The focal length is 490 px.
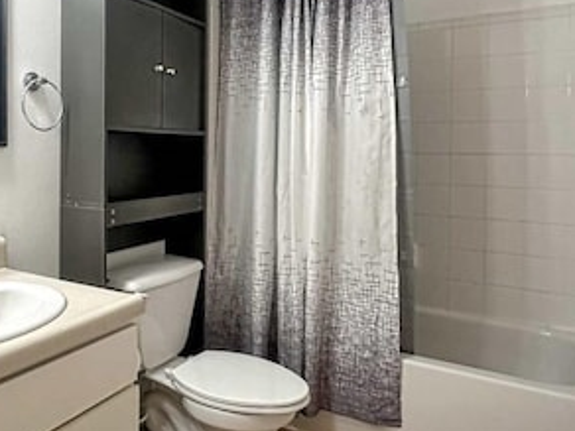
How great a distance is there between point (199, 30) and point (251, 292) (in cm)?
113

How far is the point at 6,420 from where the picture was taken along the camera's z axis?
2.77ft

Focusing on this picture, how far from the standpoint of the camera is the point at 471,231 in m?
2.65

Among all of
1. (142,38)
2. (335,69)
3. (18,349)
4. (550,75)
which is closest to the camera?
(18,349)

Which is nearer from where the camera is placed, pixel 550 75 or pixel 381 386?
pixel 381 386

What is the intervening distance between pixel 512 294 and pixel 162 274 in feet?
5.61

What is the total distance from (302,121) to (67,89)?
93 centimetres

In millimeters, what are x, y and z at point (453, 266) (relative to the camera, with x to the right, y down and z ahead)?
(771, 224, 2694)

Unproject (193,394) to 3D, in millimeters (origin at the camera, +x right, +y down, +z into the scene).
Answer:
(-321, 557, 1602)

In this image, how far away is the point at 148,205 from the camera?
5.69 ft

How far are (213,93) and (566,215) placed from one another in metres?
1.66

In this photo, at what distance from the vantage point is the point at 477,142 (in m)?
2.58

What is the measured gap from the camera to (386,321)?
198cm

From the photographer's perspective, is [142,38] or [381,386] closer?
[142,38]

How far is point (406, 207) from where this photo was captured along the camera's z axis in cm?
200

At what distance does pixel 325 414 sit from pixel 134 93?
1.49m

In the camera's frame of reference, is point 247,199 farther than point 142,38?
Yes

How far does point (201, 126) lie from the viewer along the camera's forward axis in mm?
2068

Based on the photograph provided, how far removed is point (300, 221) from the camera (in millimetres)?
2044

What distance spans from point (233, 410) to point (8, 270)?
80 centimetres

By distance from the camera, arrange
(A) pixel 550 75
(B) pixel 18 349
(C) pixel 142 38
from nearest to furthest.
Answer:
(B) pixel 18 349 < (C) pixel 142 38 < (A) pixel 550 75

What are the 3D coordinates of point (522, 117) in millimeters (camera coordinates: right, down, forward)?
(1045, -487, 2505)

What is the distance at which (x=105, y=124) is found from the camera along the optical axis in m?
1.48
